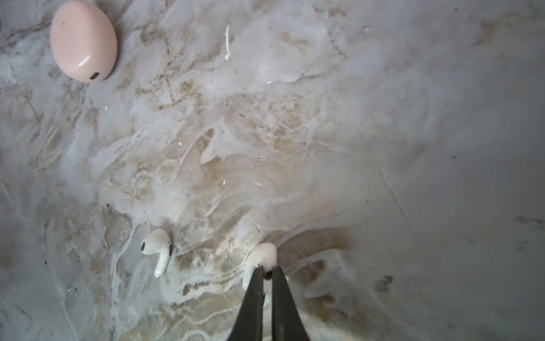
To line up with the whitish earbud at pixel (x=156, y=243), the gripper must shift left.
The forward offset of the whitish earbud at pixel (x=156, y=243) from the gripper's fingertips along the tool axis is 1 inch.
